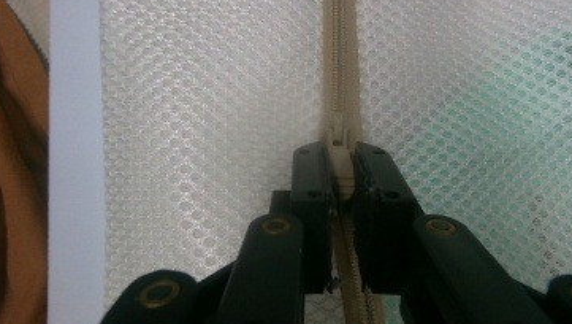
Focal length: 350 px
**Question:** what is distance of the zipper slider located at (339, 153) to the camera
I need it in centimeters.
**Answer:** Depth: 9.7 cm.

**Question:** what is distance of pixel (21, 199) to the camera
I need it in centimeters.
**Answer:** Depth: 17.7 cm.

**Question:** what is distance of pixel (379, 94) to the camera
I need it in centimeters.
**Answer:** Depth: 10.8 cm.

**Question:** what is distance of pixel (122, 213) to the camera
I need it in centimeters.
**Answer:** Depth: 11.8 cm.

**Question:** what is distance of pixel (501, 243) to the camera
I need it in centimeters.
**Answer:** Depth: 11.2 cm.

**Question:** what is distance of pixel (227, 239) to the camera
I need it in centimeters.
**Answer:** Depth: 10.6 cm.

